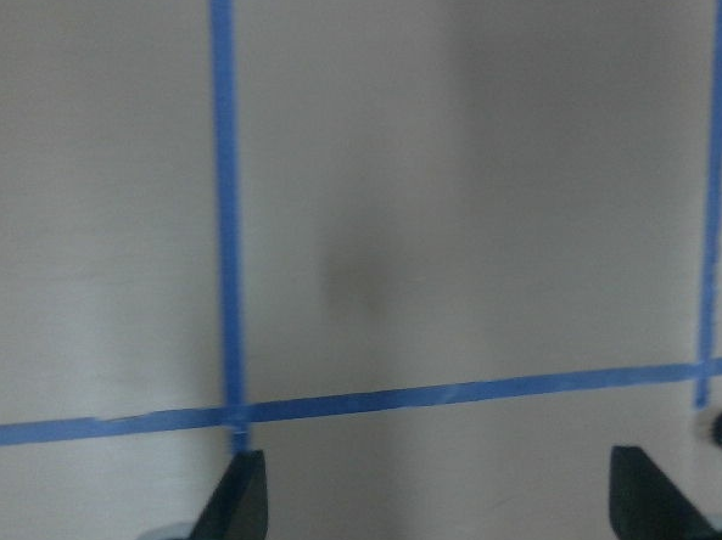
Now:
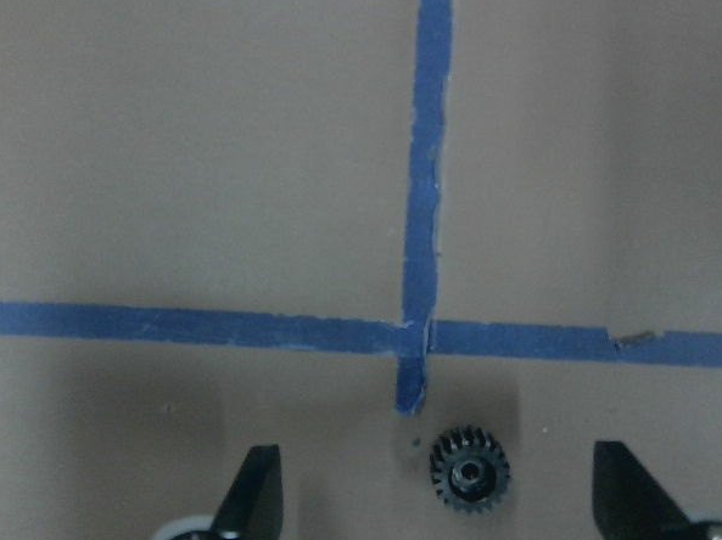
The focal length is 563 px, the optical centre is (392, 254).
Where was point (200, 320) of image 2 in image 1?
[361, 401]
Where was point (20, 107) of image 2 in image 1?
[244, 272]
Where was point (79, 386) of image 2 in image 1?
[282, 448]
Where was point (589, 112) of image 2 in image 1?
[589, 264]
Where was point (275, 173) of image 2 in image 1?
[407, 307]
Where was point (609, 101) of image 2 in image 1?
[600, 257]
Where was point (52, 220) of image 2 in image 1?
[266, 343]
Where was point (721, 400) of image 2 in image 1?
[665, 427]
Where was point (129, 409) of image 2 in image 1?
[315, 461]
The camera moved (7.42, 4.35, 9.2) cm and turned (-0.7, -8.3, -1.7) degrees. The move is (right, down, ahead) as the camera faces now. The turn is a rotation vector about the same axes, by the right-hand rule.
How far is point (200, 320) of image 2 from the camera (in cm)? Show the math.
Match in image 1: (361, 401)
Lens distortion: small
Without the rotation = (361, 401) rotated by (0.7, 8.3, 1.7) degrees = (438, 394)
Disparity in x = 438 - 200 = 238 px
Pixels from centre = 438 - 392 = 46 px
Depth = (focal length * move right - pixels from centre * move ahead) / disparity = (563 * 7.42 - 46 * 9.2) / 238 = (4177.46 - 423.2) / 238 = 3754.26 / 238 = 15.8 cm
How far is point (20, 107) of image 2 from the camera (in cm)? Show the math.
Match in image 1: (244, 272)
Lens distortion: small
Without the rotation = (244, 272) rotated by (0.7, 8.3, 1.7) degrees = (328, 262)
Disparity in x = 328 - 20 = 308 px
Pixels from centre = 328 - 392 = -64 px
Depth = (focal length * move right - pixels from centre * move ahead) / disparity = (563 * 7.42 - (-64) * 9.2) / 308 = (4177.46 - (-588.8)) / 308 = 4766.26 / 308 = 15.5 cm
